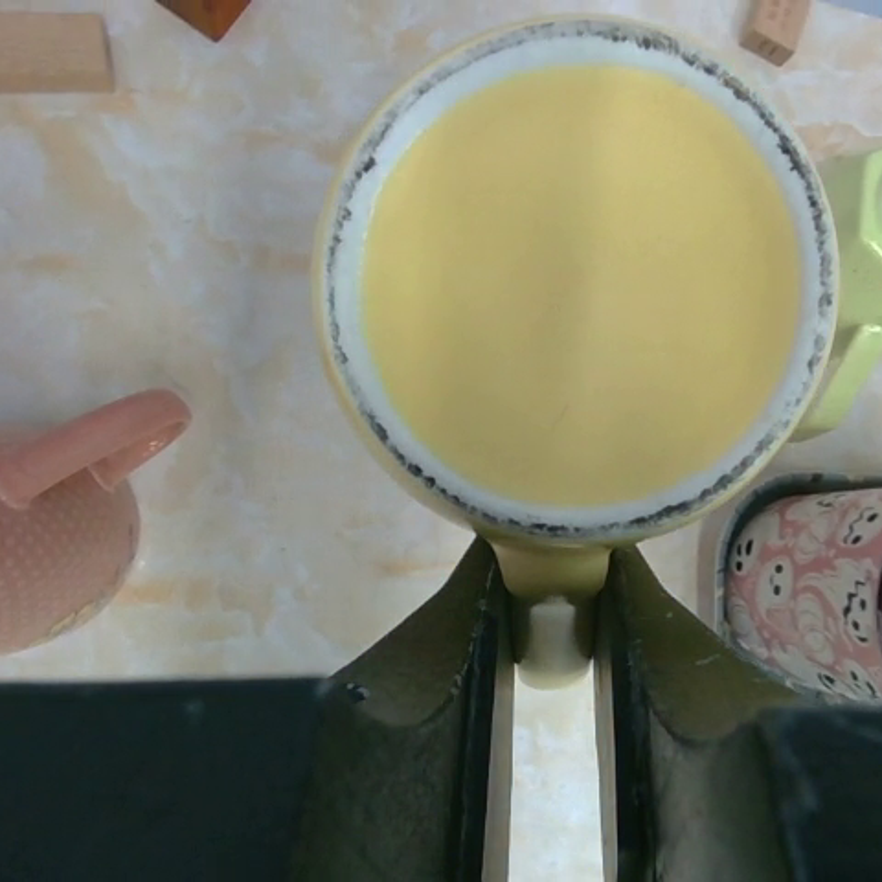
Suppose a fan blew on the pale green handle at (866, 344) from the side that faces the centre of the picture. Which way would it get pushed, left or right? Right.
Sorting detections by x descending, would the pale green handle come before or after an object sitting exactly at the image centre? Before.
